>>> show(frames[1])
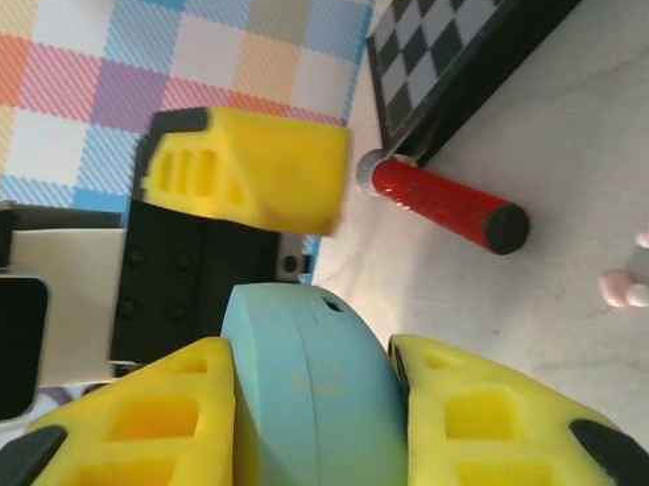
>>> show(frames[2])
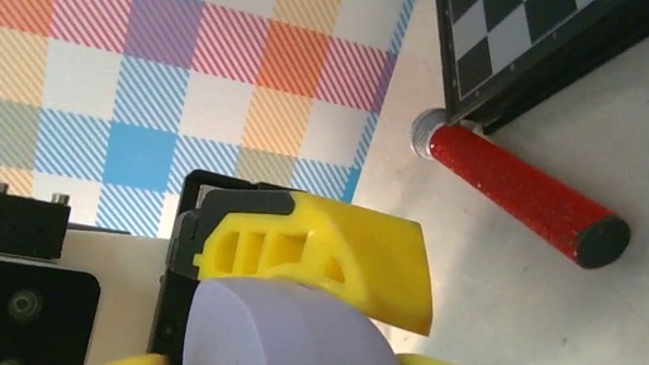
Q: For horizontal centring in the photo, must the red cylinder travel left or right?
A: left
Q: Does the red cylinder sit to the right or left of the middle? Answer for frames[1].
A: right
